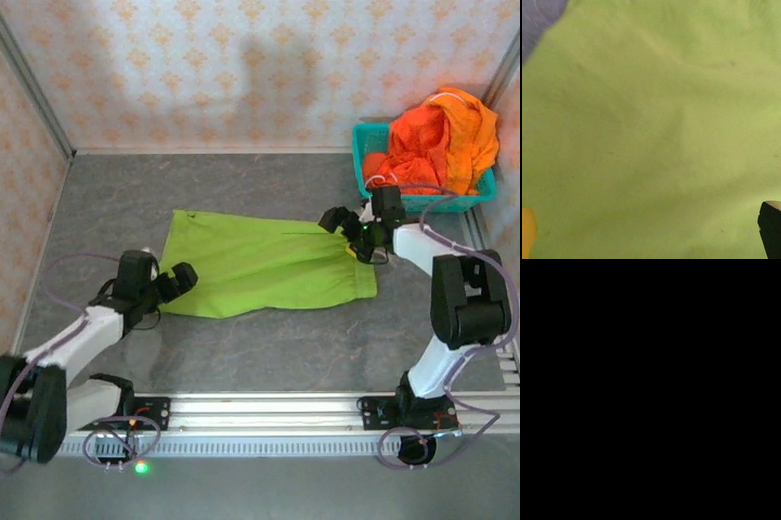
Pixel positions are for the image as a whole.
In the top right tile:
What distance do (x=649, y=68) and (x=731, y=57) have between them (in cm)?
8.7

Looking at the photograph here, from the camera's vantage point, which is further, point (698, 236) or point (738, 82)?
point (738, 82)

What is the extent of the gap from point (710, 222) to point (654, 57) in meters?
0.126

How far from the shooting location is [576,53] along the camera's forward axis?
126mm

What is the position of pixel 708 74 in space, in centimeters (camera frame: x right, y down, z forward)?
(4.5, -4.3, 18.1)

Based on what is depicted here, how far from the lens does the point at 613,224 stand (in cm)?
13.1

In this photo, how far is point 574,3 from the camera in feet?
0.415

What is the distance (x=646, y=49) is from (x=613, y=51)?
0.024 m

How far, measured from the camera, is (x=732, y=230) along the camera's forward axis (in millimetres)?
183

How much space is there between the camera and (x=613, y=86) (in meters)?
0.137

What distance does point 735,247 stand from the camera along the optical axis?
7.20 inches

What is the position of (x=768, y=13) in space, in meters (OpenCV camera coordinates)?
(0.119, -0.118, 0.232)

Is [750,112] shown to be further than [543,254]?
Yes

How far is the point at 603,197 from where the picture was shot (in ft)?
0.423

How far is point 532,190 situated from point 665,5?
0.147 m

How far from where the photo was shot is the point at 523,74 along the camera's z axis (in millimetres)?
111

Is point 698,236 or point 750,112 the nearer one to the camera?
point 698,236
